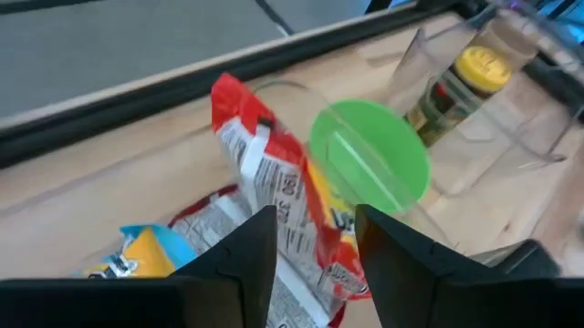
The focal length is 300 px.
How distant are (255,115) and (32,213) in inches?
7.49

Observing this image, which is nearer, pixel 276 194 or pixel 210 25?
pixel 276 194

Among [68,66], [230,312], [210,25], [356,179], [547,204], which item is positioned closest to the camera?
[230,312]

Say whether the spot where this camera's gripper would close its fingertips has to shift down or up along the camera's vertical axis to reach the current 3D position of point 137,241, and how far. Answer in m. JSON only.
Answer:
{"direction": "down", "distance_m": 0.022}

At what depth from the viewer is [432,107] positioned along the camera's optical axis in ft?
1.001

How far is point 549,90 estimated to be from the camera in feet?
1.669

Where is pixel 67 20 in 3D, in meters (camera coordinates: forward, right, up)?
(1.391, -1.075, 0.699)

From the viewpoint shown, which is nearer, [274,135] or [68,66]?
[274,135]

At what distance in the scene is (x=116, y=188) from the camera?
0.779 feet

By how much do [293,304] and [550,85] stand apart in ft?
1.961

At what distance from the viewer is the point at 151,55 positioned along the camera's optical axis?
1.426m

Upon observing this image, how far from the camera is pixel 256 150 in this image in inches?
5.83

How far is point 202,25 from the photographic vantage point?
1625 millimetres

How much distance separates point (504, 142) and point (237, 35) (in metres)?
1.655

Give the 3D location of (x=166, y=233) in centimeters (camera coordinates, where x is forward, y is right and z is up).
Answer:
(16.9, -7.3, -3.8)

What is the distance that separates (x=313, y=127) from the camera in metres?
0.263

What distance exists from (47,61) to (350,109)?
1.522 m

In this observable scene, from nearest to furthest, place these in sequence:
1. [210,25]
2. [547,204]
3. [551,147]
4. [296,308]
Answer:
[296,308] → [547,204] → [551,147] → [210,25]

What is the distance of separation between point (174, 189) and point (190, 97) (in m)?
0.099

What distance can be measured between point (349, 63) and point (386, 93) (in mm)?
65

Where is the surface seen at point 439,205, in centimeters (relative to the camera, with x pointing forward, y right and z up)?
(32.1, 15.9, -4.2)

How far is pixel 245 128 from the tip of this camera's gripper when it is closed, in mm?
68

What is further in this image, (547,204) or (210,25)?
(210,25)

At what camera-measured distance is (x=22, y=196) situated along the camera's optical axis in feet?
0.708

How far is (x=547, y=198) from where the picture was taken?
14.83 inches

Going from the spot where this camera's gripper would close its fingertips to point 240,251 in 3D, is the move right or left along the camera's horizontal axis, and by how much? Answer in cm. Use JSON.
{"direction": "left", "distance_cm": 2.3}

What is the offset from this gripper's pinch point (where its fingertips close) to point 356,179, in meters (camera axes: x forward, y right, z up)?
(0.096, 0.033, 0.011)
